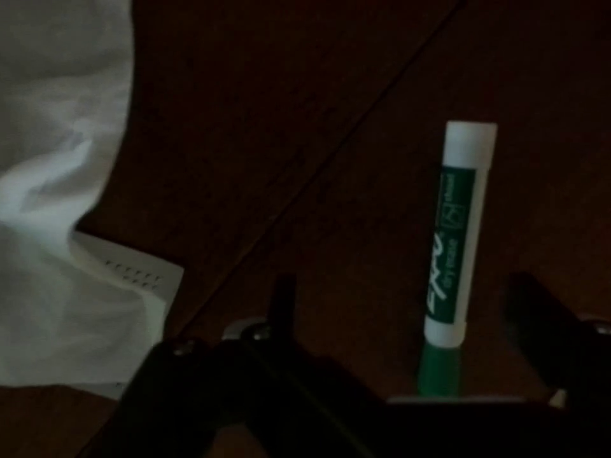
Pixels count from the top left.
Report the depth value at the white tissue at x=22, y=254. 16.4 cm or so.
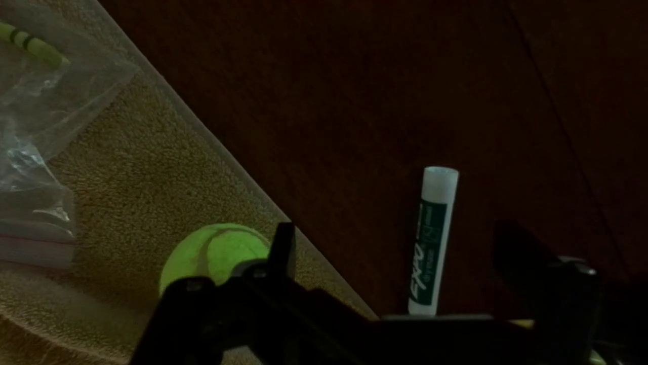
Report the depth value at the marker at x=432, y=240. 20.9 cm or so.
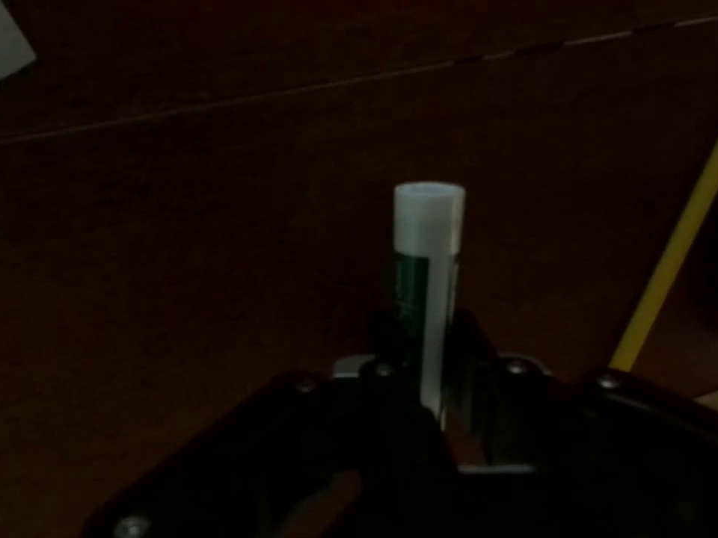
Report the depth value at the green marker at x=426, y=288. 15.1 cm or so.
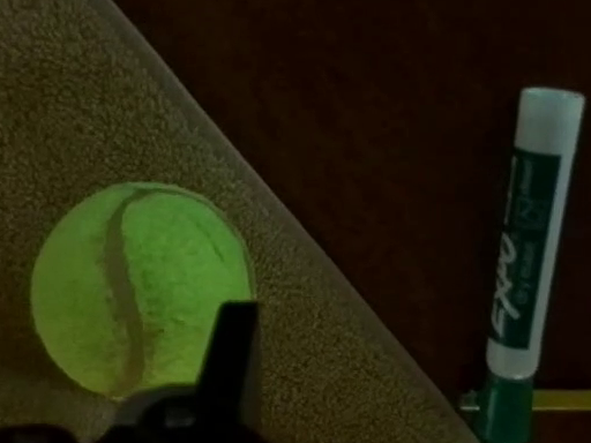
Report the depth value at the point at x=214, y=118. 26.5 cm or so.
